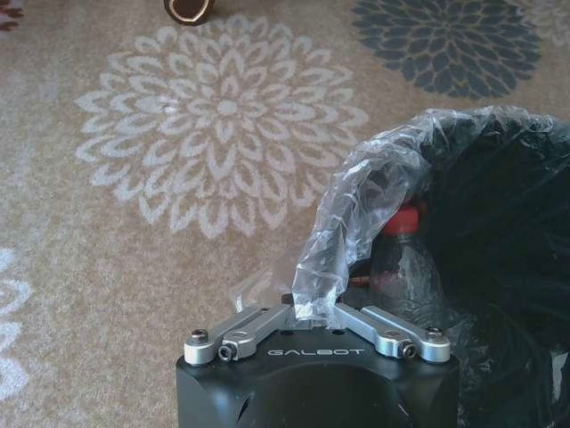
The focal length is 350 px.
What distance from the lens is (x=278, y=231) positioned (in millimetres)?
481

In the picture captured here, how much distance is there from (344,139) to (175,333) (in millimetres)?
371

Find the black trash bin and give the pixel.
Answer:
[499,295]

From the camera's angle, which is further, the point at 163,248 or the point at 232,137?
the point at 232,137

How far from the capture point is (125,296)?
42.8cm

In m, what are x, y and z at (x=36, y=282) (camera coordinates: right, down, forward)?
(-0.307, 0.078, 0.425)

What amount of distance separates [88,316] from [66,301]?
34 mm

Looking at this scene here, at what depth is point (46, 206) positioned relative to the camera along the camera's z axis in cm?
46.6

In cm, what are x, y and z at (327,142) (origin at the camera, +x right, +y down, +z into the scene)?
(6.3, -12.0, 55.0)

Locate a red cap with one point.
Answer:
[405,222]

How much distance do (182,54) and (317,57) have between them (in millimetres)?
236

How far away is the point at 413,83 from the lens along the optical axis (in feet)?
2.029

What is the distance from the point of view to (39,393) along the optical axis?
37.8 cm

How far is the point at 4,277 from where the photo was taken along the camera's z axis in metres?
0.424

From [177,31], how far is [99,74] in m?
0.158

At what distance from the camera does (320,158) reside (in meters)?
0.536

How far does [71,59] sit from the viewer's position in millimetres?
574

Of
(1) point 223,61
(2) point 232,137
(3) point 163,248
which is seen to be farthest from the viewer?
(1) point 223,61

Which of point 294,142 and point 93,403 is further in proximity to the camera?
point 294,142

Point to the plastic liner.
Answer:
[356,205]
